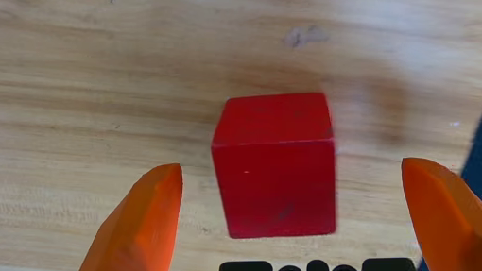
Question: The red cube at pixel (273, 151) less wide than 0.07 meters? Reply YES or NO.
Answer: YES

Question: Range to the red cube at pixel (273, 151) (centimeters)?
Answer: Its depth is about 11.5 centimeters.

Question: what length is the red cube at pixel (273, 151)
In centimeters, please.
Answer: Around 5.5 centimeters long.

